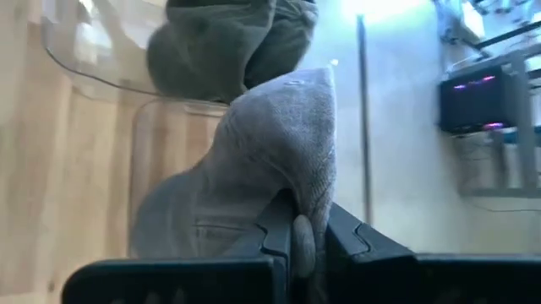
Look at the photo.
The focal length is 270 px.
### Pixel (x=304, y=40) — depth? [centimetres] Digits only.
27.1

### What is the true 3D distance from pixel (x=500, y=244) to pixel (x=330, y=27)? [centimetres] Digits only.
292.9

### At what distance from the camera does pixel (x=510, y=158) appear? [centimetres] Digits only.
234.1

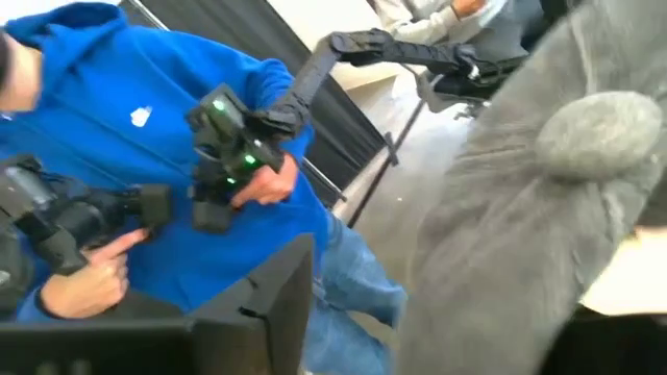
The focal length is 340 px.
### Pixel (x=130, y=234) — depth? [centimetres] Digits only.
52.7

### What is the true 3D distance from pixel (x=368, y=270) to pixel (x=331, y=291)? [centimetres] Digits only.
11.0

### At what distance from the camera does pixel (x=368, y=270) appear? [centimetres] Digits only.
88.6

